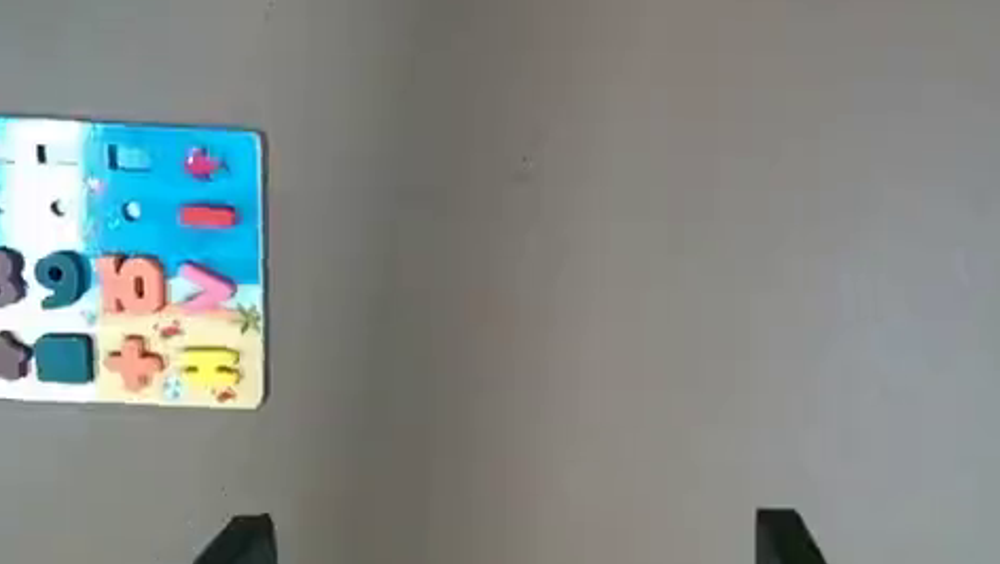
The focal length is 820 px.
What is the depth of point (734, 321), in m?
0.520
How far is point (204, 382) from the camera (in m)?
0.528
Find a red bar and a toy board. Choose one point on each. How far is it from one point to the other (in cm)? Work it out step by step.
Red bar: pixel (195, 215), depth ≈ 50.9 cm
Toy board: pixel (79, 261), depth ≈ 51.4 cm
Difference in the image plane ≈ 8.2 cm
Depth difference = 51.4 - 50.9 = 0.5 cm
Distance = √(difference in the image plane² + depth difference²) = √(8.2² + 0.5²) = 8.2 cm
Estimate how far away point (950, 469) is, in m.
0.535
